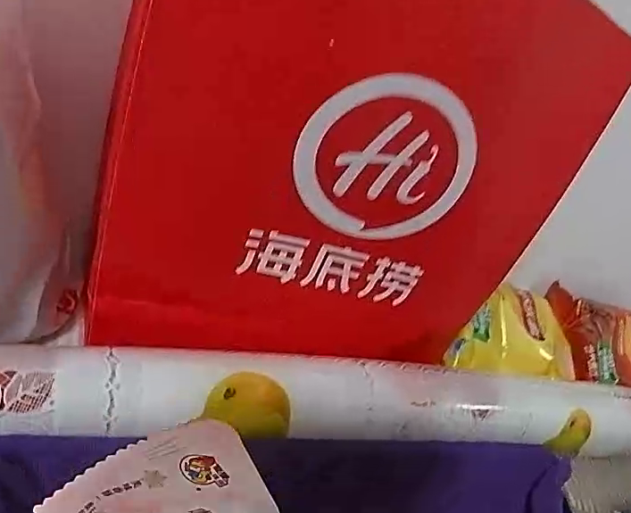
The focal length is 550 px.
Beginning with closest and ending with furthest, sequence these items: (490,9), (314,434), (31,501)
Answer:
(31,501) → (490,9) → (314,434)

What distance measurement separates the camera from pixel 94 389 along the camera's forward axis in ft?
0.654

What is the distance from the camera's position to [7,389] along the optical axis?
18.3cm

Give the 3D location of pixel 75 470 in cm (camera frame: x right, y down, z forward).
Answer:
(-9.6, 8.3, 19.2)

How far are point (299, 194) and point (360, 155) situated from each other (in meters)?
0.032

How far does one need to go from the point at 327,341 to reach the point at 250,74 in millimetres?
157

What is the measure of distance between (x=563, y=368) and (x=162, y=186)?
358 mm

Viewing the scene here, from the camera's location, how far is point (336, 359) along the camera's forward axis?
0.867ft

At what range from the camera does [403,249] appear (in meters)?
0.272

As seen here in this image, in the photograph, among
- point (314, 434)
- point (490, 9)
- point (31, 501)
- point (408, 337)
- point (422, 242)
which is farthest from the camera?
point (408, 337)

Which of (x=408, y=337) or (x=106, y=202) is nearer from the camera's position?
(x=106, y=202)

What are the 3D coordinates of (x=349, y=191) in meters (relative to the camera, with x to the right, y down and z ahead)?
(0.015, -0.029, 0.243)

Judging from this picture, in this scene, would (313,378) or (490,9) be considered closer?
(490,9)

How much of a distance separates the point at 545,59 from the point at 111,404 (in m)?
0.240

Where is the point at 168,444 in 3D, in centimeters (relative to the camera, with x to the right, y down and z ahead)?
(-3.3, 4.2, 11.6)

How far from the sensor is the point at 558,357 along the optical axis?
42.5cm

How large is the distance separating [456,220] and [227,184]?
11.4 cm

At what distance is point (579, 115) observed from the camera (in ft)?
0.805

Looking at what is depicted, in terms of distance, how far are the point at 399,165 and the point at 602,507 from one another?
1.072 ft

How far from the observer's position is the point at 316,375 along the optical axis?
0.816ft

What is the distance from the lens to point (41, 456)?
0.186 metres

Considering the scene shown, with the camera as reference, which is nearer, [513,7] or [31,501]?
[31,501]

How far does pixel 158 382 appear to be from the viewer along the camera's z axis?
0.698ft
